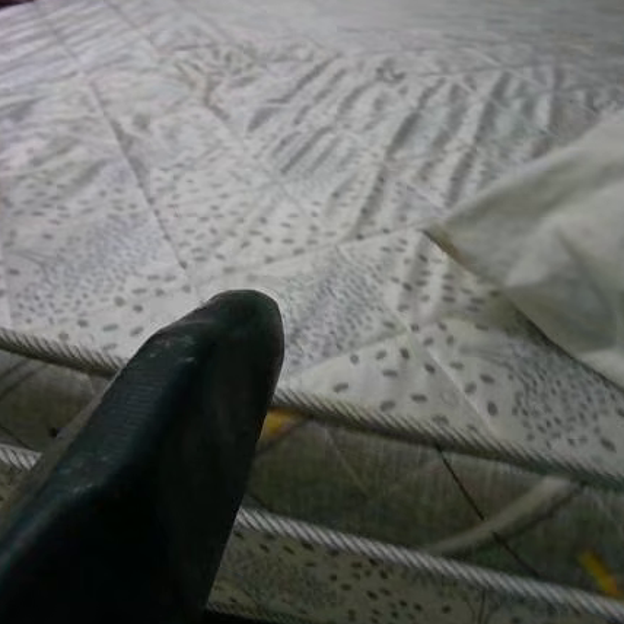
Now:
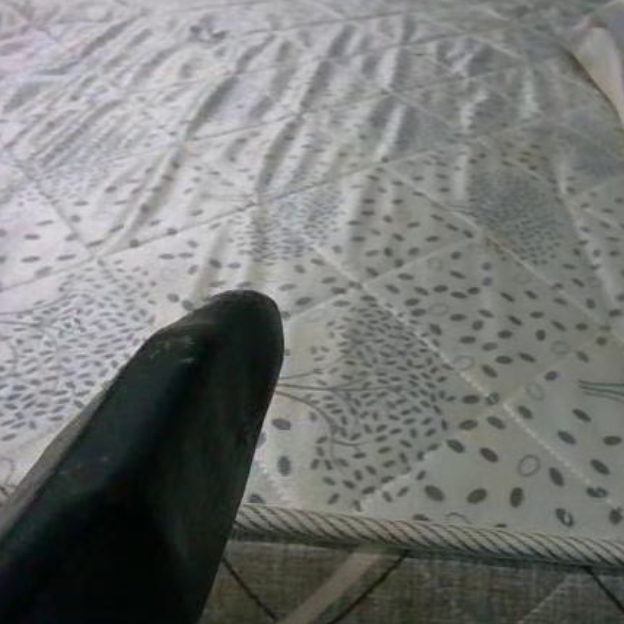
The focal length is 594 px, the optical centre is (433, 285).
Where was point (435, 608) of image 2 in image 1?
[605, 531]
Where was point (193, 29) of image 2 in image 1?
[378, 70]
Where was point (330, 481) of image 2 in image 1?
[527, 425]
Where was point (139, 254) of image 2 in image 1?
[364, 245]
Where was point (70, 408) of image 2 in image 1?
[334, 349]
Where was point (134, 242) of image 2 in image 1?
[360, 236]
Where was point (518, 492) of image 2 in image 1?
out of view
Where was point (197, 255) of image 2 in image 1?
[408, 250]
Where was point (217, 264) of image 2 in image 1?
[424, 259]
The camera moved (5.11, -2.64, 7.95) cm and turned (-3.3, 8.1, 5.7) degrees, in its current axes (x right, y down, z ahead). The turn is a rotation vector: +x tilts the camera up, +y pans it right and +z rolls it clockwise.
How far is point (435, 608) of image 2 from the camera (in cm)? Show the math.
In image 1: (605, 531)
Lens distortion: small
Without the rotation = (605, 531) rotated by (3.3, -8.1, -5.7) degrees = (535, 472)
Parallax in y = 472 - 608 = -136 px
Pixels from centre = 472 - 285 = 187 px
Depth = (focal length × move down - pixels from centre × move ahead) / parallax = (594 × (-2.64) - 187 × 7.95) / (-136) = (-1568.16 - 1486.65) / (-136) = -3054.81 / (-136) = 22.5 cm
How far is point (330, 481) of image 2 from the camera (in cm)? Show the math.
In image 1: (527, 425)
Lens distortion: small
Without the rotation = (527, 425) rotated by (3.3, -8.1, -5.7) degrees = (453, 382)
Parallax in x = 453 - 330 = 123 px
Pixels from centre = 453 - 433 = 20 px
Depth = (focal length × move right - pixels from centre × move ahead) / parallax = (594 × 5.11 - 20 × 7.95) / 123 = (3035.34 - 159) / 123 = 2876.34 / 123 = 23.4 cm
